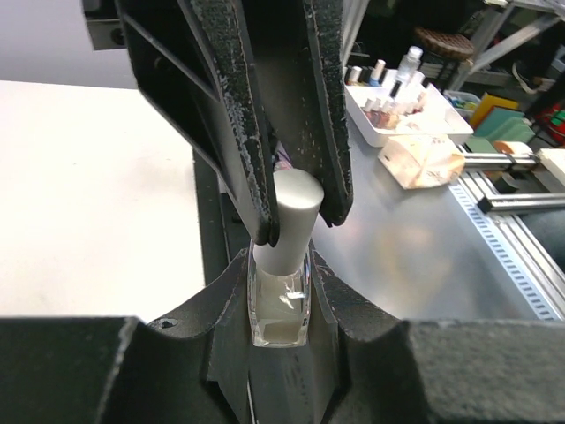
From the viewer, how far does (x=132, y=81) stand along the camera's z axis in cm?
71.8

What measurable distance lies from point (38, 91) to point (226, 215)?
428 millimetres

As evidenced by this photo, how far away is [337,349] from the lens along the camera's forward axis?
62 millimetres

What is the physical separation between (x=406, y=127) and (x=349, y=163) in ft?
2.401

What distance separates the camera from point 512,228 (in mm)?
659

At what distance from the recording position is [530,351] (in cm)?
3.2

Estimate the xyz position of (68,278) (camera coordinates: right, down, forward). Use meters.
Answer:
(-0.264, 0.075, 0.419)

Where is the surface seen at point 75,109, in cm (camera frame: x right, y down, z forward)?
(-37.1, -19.1, 60.9)

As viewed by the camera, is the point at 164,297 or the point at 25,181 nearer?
the point at 164,297

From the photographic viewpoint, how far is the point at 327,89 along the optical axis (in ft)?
0.267

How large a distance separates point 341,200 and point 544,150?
92.6cm

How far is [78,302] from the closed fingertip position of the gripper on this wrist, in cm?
36.1

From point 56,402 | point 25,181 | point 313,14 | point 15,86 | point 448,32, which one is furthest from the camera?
point 448,32

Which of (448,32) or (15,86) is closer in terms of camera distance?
(15,86)

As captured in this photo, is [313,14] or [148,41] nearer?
[313,14]

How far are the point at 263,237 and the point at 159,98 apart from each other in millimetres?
66

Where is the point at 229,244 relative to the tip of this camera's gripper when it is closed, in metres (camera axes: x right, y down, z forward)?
(-0.077, 0.022, 0.352)

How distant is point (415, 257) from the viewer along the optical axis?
0.562 metres

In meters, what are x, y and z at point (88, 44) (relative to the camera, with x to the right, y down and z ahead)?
(-0.368, -0.325, 0.645)

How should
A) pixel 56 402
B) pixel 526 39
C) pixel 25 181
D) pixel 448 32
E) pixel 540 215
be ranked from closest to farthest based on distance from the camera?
pixel 56 402, pixel 25 181, pixel 540 215, pixel 448 32, pixel 526 39

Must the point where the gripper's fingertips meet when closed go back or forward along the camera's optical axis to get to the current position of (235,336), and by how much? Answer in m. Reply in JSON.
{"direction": "back", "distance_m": 0.066}

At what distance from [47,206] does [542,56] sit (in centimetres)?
313.5

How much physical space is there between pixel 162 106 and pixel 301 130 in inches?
2.03

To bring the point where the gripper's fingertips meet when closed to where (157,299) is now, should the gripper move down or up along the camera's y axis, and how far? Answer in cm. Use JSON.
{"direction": "down", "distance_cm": 8.5}

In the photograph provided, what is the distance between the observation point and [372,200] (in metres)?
0.625

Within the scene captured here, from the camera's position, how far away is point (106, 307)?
0.408 metres

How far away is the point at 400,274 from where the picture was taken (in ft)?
1.749
